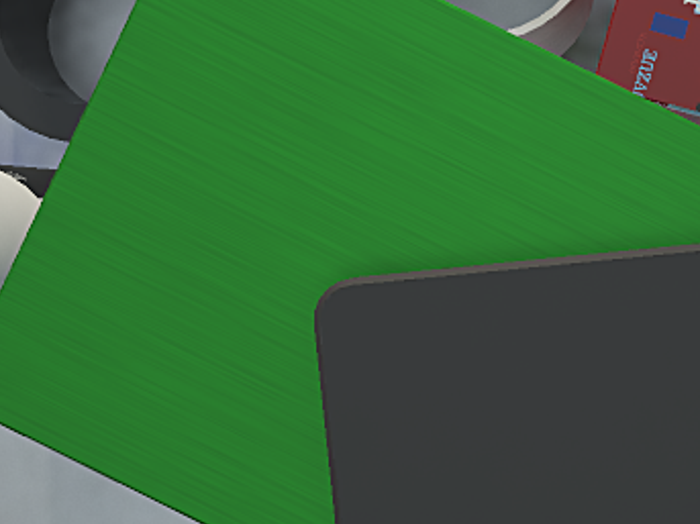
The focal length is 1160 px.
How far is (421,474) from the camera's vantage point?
10.70 inches

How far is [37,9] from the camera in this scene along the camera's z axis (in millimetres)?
569

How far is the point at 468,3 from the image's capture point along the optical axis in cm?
53.8

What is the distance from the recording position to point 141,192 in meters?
0.291

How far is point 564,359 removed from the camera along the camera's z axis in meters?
0.264

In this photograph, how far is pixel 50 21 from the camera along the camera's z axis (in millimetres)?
582

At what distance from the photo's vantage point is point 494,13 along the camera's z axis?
0.536 m

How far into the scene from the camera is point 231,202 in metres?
0.286

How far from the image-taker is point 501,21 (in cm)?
53.5
